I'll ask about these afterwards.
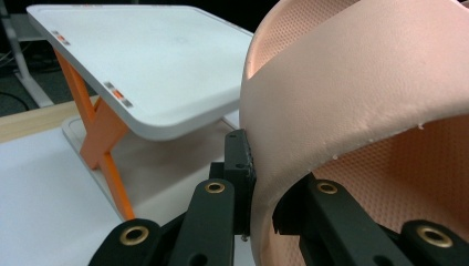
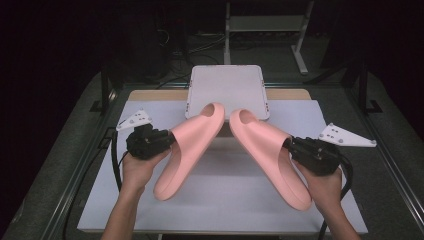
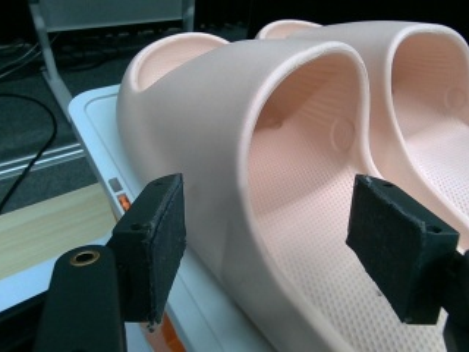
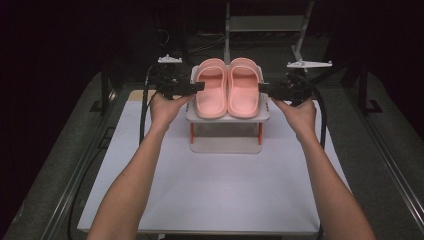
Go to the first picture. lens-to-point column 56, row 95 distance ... 57.2 inches
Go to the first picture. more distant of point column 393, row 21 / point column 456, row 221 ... point column 456, row 221
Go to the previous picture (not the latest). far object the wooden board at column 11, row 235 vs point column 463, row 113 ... the wooden board at column 11, row 235
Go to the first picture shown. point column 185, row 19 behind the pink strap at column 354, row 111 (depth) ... 11.4 inches
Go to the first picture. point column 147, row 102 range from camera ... 6.8 inches
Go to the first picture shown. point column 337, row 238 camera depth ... 2.1 inches
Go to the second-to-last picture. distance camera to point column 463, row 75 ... 7.6 inches
